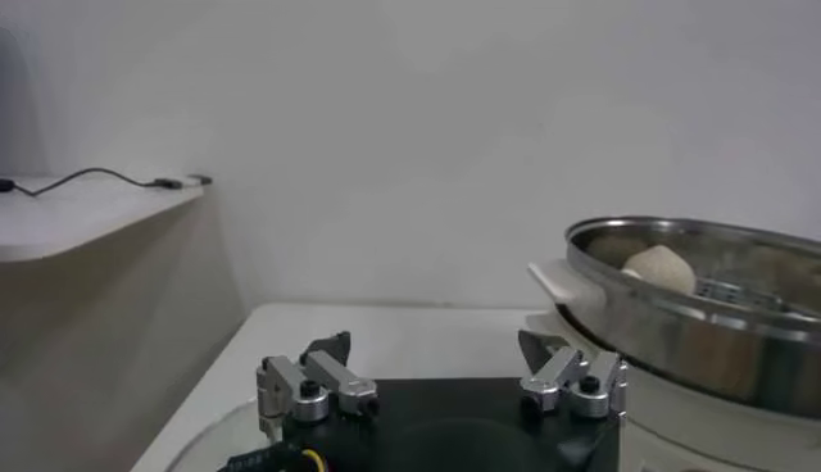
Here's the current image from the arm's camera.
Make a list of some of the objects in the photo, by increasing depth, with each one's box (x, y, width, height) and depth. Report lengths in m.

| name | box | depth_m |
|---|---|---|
| silver metal steamer pot | [530, 217, 291, 201] | 0.283 |
| white electric cooker | [527, 312, 294, 160] | 0.332 |
| white shelf | [0, 176, 203, 86] | 0.492 |
| black cable | [0, 167, 212, 31] | 0.642 |

